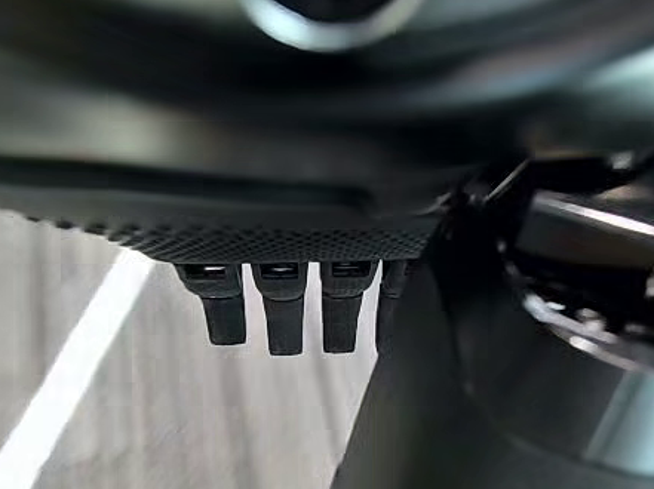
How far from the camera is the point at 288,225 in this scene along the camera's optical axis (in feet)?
0.253

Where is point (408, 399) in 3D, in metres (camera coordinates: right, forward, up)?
(0.014, 0.074, -0.027)

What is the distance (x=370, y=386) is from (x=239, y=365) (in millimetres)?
532

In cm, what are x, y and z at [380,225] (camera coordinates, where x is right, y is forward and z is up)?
(1.0, 8.2, 0.3)

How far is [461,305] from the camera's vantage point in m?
0.069

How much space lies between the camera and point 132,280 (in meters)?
0.601

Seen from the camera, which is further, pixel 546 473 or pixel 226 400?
pixel 226 400

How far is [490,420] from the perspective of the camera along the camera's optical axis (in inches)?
2.48

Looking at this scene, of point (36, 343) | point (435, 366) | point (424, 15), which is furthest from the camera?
point (36, 343)

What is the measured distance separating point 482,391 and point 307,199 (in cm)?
3.8

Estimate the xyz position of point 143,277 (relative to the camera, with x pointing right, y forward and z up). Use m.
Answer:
(-0.250, 0.605, -0.046)

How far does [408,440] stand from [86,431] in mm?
570

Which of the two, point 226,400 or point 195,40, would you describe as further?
point 226,400

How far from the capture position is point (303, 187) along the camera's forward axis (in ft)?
0.206

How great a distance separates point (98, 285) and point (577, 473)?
0.629 metres

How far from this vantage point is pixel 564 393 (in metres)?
0.059

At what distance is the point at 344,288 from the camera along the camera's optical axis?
0.133 m

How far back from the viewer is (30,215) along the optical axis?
7.2 cm

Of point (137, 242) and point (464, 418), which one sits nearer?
point (464, 418)

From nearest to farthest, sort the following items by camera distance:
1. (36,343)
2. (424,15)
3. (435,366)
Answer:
1. (424,15)
2. (435,366)
3. (36,343)

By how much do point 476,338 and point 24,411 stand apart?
2.019 ft

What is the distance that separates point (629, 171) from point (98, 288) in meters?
0.630

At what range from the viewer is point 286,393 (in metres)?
0.586
